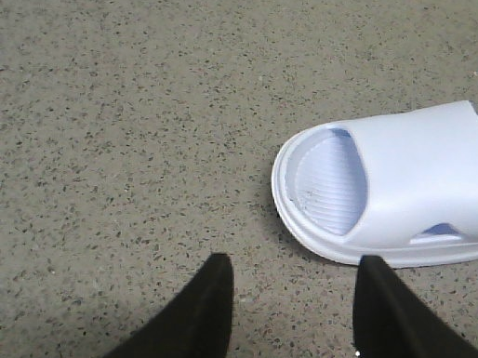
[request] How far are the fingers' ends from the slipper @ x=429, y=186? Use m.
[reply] roughly 0.149 m
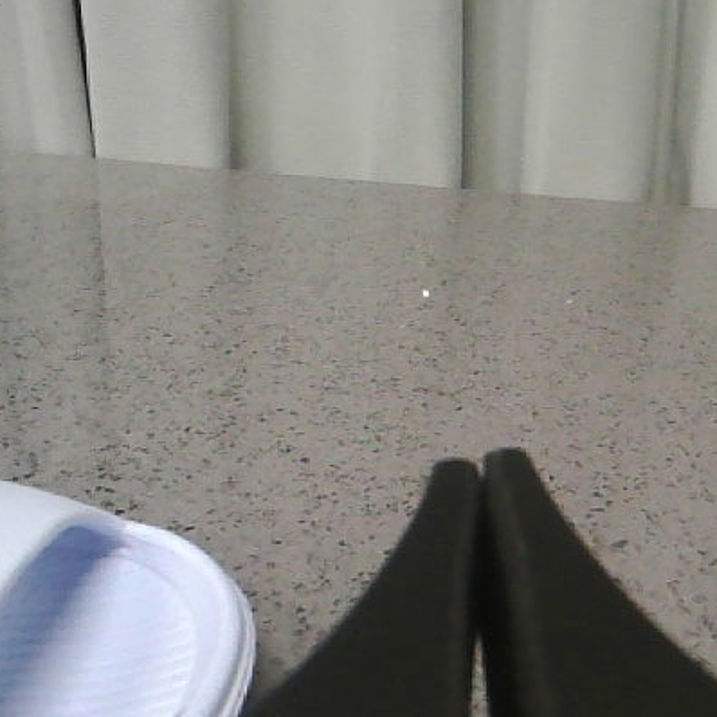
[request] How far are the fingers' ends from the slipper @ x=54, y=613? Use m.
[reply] roughly 0.138 m
